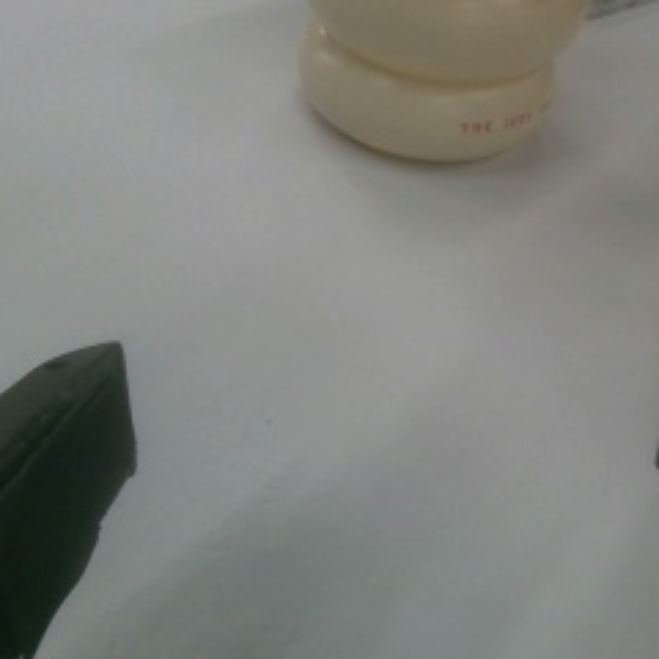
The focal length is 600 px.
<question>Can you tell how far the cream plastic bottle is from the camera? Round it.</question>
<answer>8 inches</answer>
